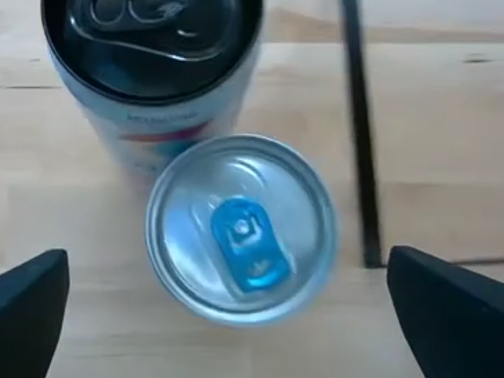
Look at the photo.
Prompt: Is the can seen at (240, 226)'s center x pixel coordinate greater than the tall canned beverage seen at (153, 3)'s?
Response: yes

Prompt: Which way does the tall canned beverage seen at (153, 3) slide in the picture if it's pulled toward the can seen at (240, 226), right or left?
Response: right

